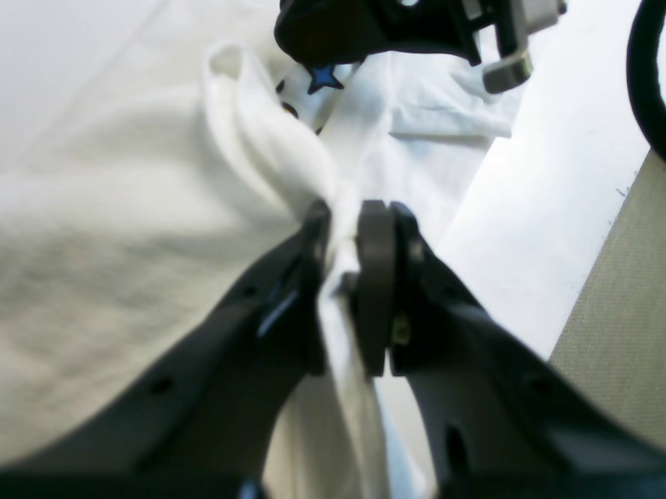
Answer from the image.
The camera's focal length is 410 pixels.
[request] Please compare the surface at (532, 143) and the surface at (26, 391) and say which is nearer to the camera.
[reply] the surface at (26, 391)
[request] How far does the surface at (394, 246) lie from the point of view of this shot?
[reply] 9.9 centimetres
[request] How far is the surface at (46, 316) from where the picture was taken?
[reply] 16.3 centimetres
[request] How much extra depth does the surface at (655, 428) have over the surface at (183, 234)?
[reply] 90.2 centimetres
